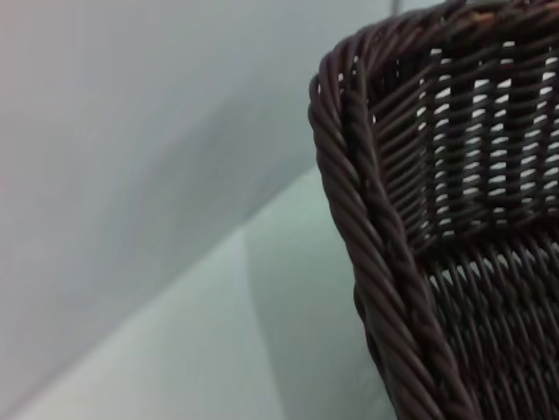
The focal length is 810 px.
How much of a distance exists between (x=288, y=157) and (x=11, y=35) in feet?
0.582

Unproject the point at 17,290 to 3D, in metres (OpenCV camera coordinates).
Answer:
(-0.095, 0.029, 0.297)

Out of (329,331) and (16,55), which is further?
(329,331)

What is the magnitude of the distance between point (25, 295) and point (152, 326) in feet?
0.253

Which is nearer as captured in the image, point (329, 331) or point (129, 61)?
point (129, 61)

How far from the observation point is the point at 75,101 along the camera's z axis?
25.4 cm

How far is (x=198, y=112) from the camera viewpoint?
30.2 centimetres

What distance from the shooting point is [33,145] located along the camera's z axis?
0.253 metres

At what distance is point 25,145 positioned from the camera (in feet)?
0.824

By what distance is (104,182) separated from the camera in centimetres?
29.0

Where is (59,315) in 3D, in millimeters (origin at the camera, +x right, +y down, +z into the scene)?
(-88, 43, 328)

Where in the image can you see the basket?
[518,254]

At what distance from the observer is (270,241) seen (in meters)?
0.392

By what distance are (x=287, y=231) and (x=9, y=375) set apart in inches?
5.56

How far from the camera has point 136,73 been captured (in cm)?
26.4

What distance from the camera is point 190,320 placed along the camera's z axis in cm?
37.0
